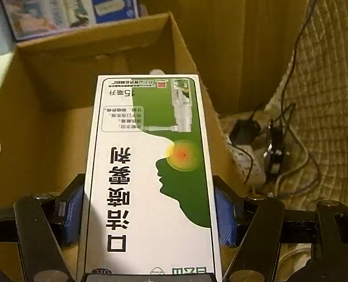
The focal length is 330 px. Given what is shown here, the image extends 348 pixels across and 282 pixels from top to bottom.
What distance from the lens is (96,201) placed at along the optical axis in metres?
0.12

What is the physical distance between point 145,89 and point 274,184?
65.5 centimetres

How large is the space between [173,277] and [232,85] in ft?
3.12

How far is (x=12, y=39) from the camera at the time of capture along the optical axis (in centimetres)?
62.9

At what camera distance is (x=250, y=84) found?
1.00m

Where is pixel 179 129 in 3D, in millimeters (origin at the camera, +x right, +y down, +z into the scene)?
(2, -5, 144)

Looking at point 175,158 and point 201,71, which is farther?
point 201,71

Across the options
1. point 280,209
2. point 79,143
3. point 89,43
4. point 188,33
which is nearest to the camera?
point 280,209

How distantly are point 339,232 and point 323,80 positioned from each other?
73.5 centimetres

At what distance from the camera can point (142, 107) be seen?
150 mm

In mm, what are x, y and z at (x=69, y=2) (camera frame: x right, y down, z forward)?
(-206, -274, 602)

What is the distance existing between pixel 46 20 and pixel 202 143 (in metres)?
0.61

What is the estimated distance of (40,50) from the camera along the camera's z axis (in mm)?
402

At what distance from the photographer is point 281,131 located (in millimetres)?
742

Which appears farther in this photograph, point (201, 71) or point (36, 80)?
point (201, 71)

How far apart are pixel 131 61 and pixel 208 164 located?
1.109ft

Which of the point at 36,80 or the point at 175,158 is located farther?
the point at 36,80

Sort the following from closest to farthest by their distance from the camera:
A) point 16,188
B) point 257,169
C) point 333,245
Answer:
point 333,245 → point 16,188 → point 257,169

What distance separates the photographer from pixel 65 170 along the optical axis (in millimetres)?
414

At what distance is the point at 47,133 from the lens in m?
0.46

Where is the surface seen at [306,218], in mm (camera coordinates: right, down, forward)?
(39, 23, 92)

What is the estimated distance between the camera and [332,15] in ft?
2.11

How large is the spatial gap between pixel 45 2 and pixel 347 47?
2.068ft
